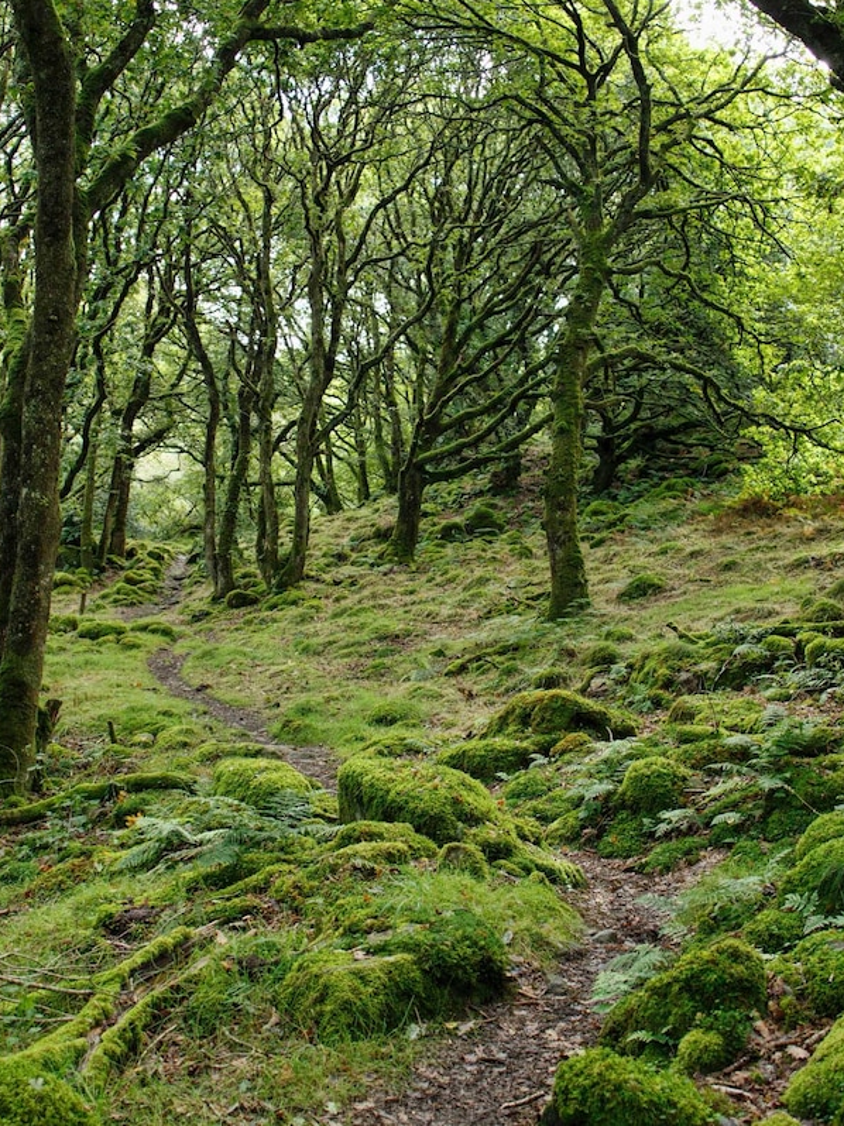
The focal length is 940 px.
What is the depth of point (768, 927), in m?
4.871
